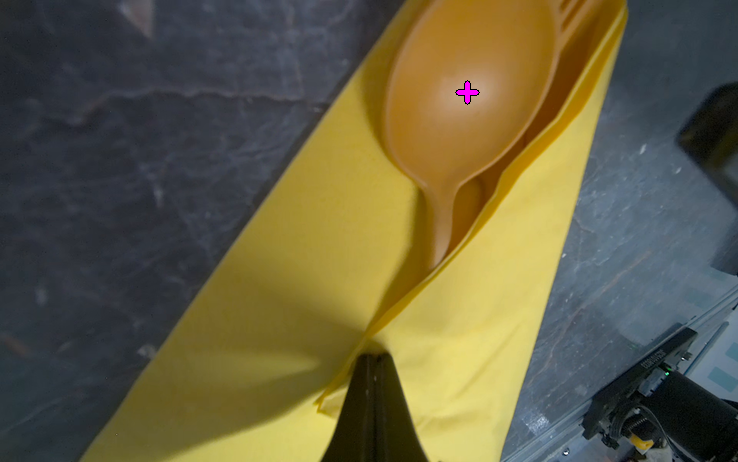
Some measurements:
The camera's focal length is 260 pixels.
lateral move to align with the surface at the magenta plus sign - 23 mm to the right
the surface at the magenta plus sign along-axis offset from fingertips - 6 mm
